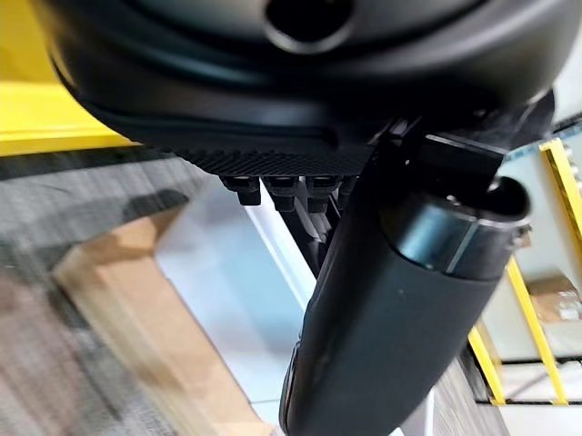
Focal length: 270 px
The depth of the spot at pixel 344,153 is seven centimetres.
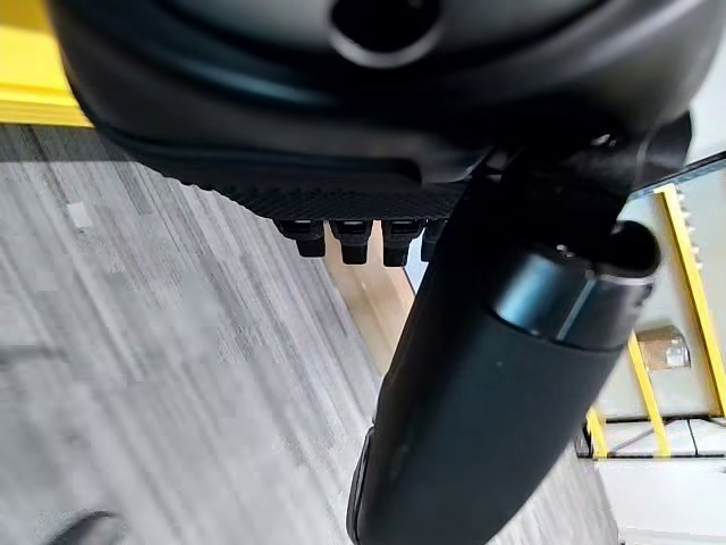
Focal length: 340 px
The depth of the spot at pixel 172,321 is sixty-nine centimetres.
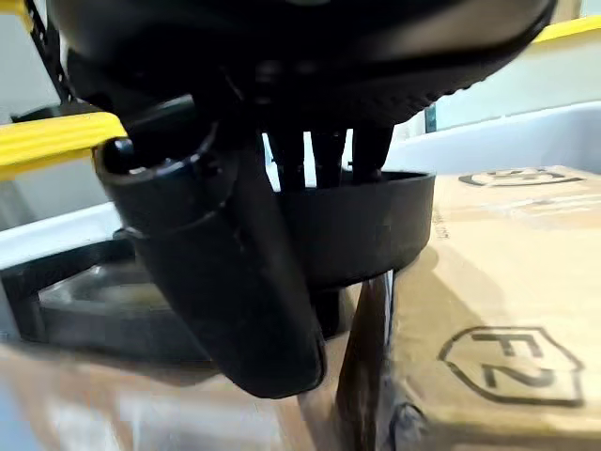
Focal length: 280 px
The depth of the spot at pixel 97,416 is fourteen centimetres.
